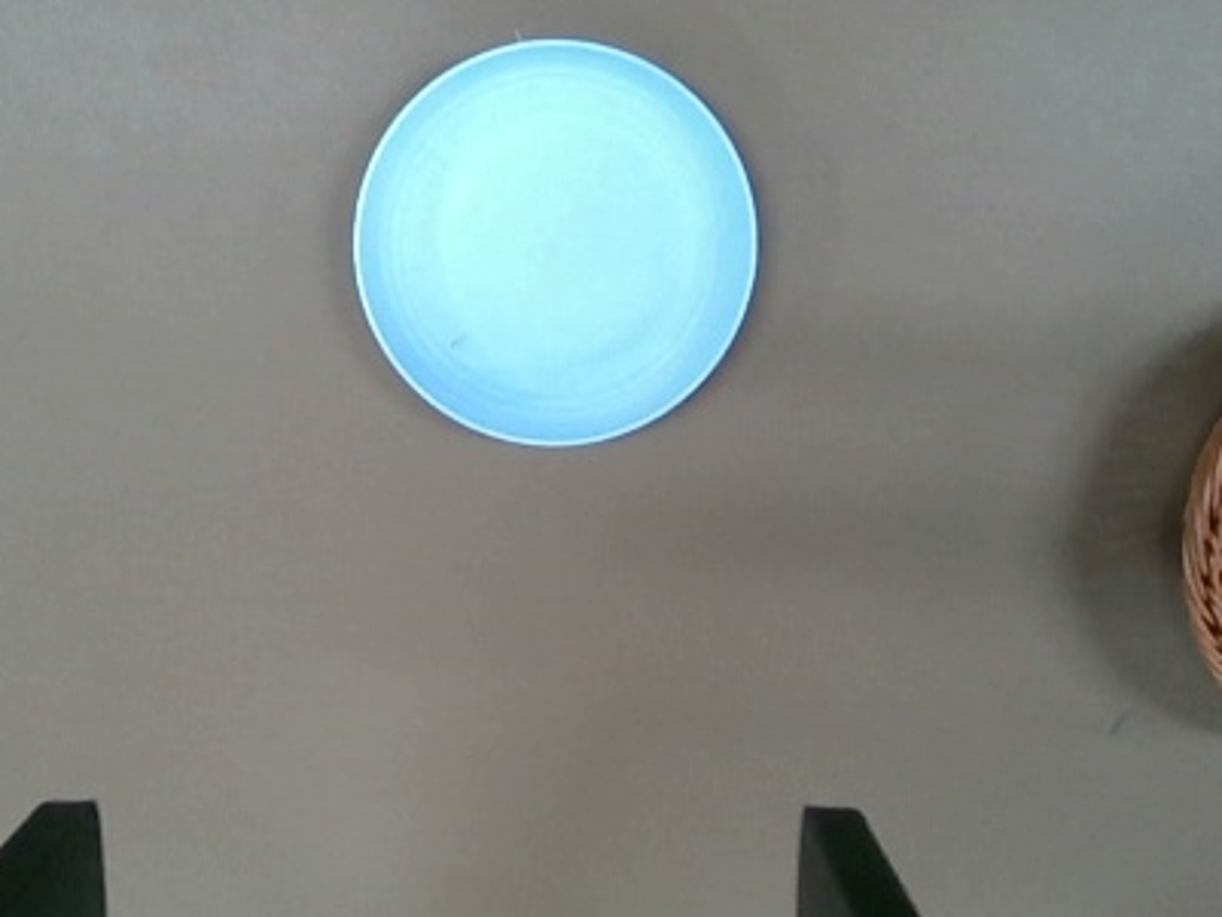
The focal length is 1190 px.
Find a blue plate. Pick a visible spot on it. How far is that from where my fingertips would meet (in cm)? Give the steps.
Where the fingertips would meet: at (450, 877), depth ~ 16.4 cm
Blue plate: at (553, 226), depth ~ 60.1 cm
Ahead = object depth - fingertip depth = 60.1 - 16.4 = 43.7 cm
Right of the fingertips ~ 2.5 cm
Down from the fingertips ~ -16.6 cm
Distance = sqrt(ahead**2 + right**2 + down**2) = sqrt(43.7**2 + 2.5**2 + (-16.6)**2) = 46.8 cm
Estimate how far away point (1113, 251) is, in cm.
60.1
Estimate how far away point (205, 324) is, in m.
0.62
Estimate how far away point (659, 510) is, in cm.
63.4
